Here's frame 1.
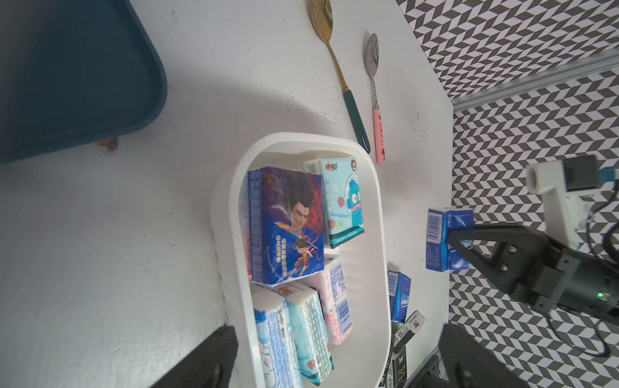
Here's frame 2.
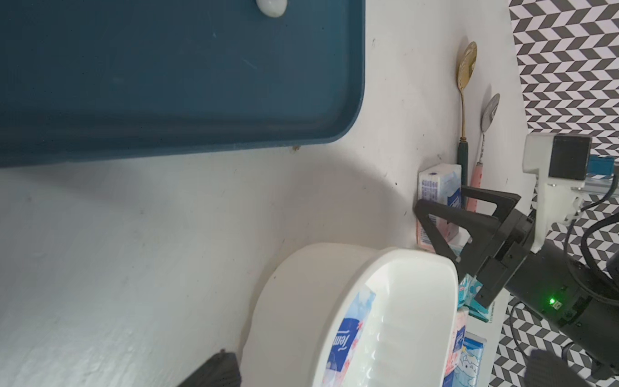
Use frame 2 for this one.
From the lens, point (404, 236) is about 29.9 cm away.
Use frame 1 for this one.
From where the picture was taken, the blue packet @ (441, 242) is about 27.4 cm away.
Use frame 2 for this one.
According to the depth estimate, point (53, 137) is 11.8 cm from the camera.
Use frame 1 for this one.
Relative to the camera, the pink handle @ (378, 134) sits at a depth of 35.1 cm.
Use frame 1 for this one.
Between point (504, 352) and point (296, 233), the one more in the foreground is point (296, 233).
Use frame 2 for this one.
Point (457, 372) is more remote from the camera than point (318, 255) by 21.8 cm.
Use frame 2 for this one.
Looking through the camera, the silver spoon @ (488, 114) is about 39.5 cm away.
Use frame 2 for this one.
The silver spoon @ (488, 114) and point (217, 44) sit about 39.0 cm from each other.
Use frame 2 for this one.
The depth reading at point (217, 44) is 14.5 cm.
